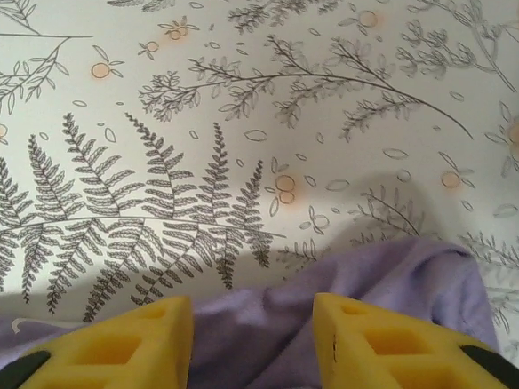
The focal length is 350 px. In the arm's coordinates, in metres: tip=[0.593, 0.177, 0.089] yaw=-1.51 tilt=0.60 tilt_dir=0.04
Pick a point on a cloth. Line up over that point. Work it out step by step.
Cloth: pixel (252, 345)
Spot straight below the gripper: (250, 281)
Offset right in the picture ≈ 0.000 m
Offset up in the picture ≈ -0.023 m
Picture right, in the arm's axes = (cos(yaw), sin(yaw)) = (cos(-1.51), sin(-1.51)) = (0.061, -0.998)
Picture up, in the arm's axes = (-sin(yaw), cos(yaw)) = (0.998, 0.061)
Move = offset right × picture right + offset up × picture up = 0.000 × (0.061, -0.998) + (-0.023) × (0.998, 0.061) = (-0.023, -0.001) m
Target = tip + move = (0.593, 0.177) + (-0.023, -0.001) = (0.570, 0.176) m
Distance to move = √((-0.023)² + (-0.001)²) = 0.023 m
Lined up before moving (within 0.02 m)? 0.023 ≥ 0.02, so no
